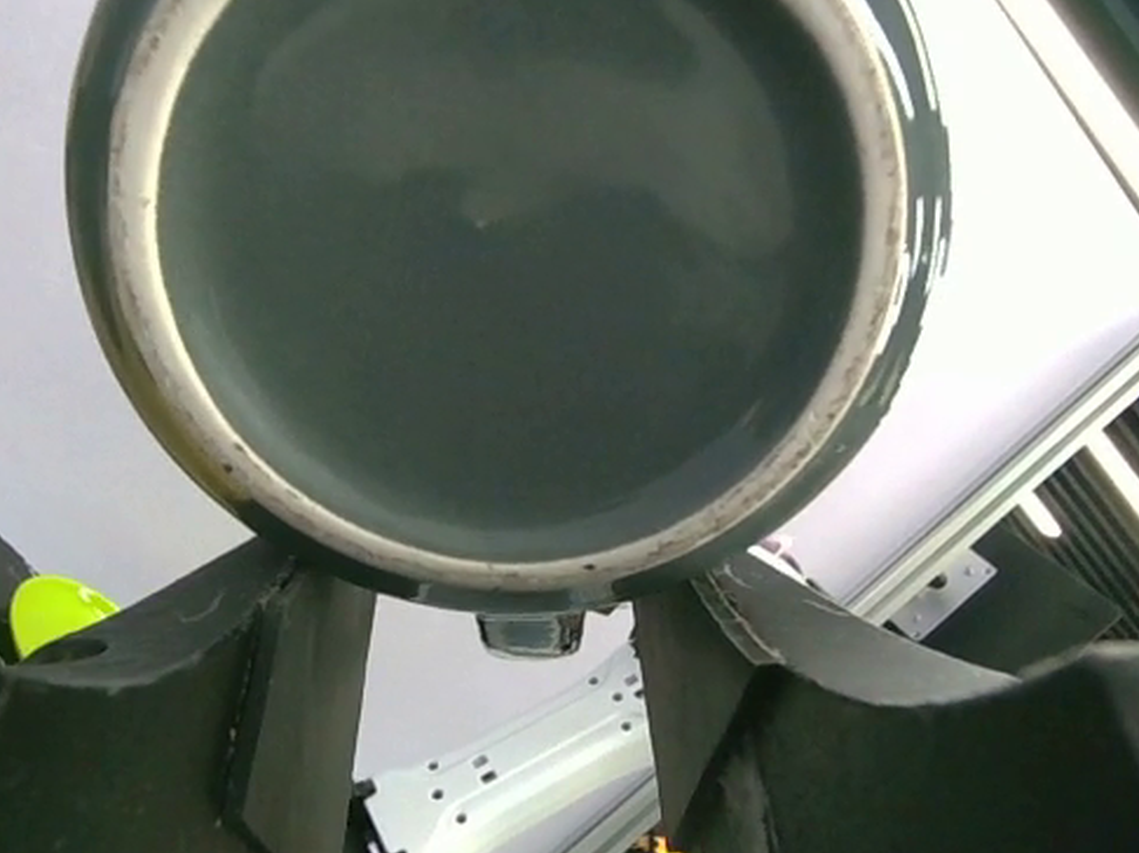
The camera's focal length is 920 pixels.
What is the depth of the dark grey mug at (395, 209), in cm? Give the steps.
Real span ≈ 8.4 cm
Edge pixels: (71, 209), (947, 209)
Span in the image = 947 - 71 = 876 px
Distance = focal length · real span / span in the image = 920 · 8.4 / 876 = 8.8 cm
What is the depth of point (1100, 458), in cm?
342.8
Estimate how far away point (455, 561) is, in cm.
9.5
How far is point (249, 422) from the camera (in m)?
0.093
